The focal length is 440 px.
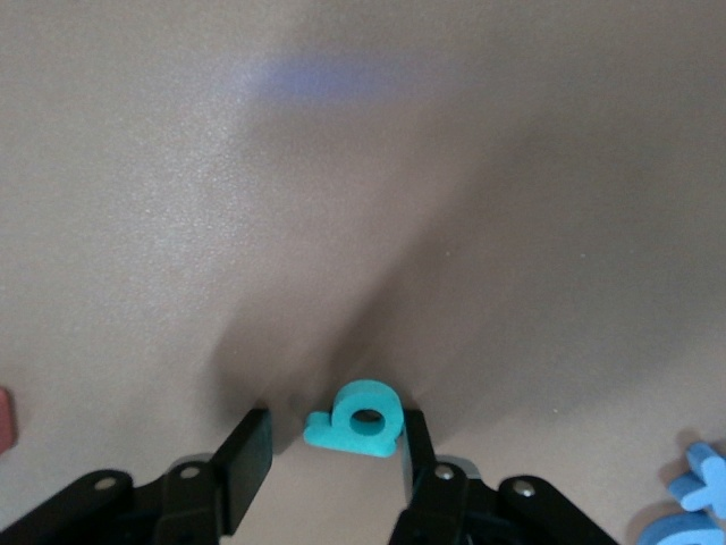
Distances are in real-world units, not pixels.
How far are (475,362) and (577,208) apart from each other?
6.0 centimetres

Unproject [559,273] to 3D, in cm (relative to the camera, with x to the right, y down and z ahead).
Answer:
(6.3, 0.0, 14.2)

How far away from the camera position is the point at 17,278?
14.1 centimetres

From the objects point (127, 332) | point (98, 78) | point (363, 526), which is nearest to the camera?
point (98, 78)

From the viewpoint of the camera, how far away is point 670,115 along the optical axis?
129 mm

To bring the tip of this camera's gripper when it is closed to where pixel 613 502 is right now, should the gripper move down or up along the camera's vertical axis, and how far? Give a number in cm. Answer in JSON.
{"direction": "down", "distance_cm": 2.8}

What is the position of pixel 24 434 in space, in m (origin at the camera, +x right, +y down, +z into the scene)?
(-0.123, 0.058, 0.157)

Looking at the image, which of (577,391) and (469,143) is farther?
(577,391)

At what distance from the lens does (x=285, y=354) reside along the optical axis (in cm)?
14.9

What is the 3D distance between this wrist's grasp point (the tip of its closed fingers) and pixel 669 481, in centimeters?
12.7

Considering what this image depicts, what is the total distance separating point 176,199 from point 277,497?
0.376 ft

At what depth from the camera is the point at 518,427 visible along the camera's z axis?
6.20 inches

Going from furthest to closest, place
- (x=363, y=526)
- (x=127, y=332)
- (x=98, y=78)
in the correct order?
(x=363, y=526) > (x=127, y=332) > (x=98, y=78)

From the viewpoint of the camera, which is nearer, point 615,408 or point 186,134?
point 186,134

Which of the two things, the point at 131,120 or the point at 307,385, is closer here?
the point at 131,120

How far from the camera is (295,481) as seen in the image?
6.43 inches

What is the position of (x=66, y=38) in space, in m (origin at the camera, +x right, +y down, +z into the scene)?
(-0.084, -0.066, 0.122)

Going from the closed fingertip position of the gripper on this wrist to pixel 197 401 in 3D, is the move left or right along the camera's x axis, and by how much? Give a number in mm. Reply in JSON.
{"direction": "left", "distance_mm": 48}

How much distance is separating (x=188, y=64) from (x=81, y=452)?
5.53 inches

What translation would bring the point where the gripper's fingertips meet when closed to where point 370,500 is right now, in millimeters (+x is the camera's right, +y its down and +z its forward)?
(13, 26, 2)

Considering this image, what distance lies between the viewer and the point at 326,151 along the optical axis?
0.13 metres

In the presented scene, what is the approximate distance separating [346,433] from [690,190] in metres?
0.13

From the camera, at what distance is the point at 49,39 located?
12.2 cm

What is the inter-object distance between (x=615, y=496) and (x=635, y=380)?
50mm

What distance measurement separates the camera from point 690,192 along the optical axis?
0.443 ft

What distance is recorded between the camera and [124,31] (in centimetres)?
12.1

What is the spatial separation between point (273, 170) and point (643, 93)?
11.1 centimetres
